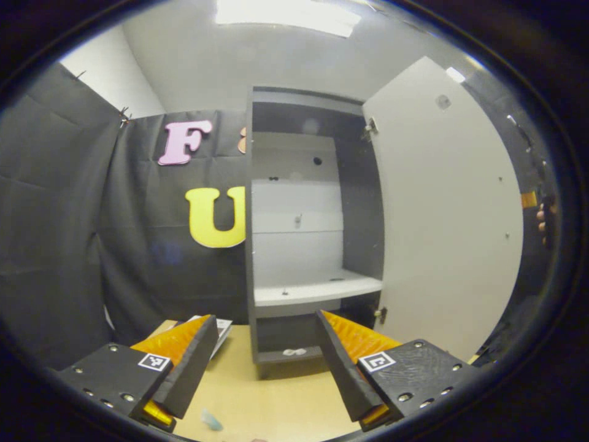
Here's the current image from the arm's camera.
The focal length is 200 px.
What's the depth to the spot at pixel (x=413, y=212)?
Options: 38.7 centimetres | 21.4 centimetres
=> 38.7 centimetres
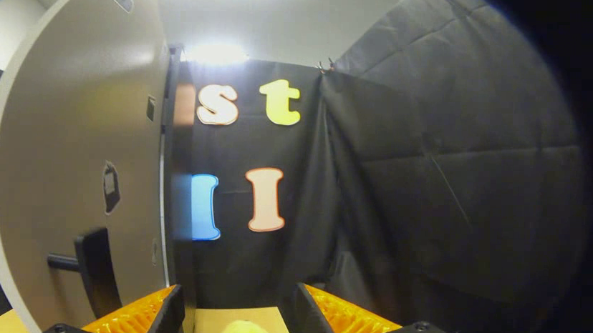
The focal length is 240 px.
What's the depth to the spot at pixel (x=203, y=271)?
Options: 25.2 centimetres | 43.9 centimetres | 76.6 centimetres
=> 76.6 centimetres
